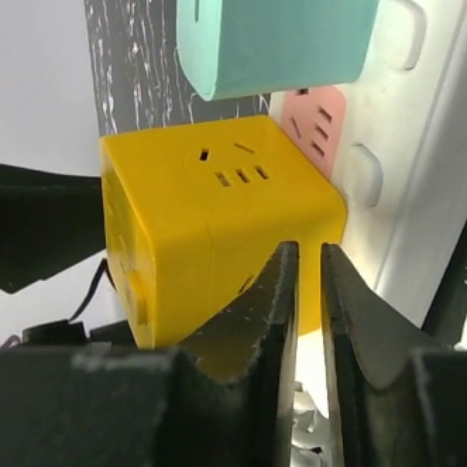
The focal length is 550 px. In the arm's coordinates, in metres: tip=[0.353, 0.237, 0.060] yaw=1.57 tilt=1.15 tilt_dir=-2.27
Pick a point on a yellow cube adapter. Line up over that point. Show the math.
Yellow cube adapter: pixel (203, 198)
Where the gripper would land: (369, 240)
Error right in the picture: about -0.023 m
Error up in the picture: about 0.013 m
Picture right, in the arm's axes = (cos(yaw), sin(yaw)) = (cos(1.57), sin(1.57)) = (0.001, 1.000)
Picture up, in the arm's axes = (-sin(yaw), cos(yaw)) = (-1.000, 0.001)
Move = error right * picture right + error up * picture up = -0.023 * (0.001, 1.000) + 0.013 * (-1.000, 0.001) = (-0.013, -0.023) m
Goal = tip + move = (0.353, 0.237) + (-0.013, -0.023) = (0.340, 0.214) m
Length of the move = sqrt((-0.013)^2 + (-0.023)^2) = 0.026 m
Already lined up (within 0.02 m)? 0.026 >= 0.02, so no
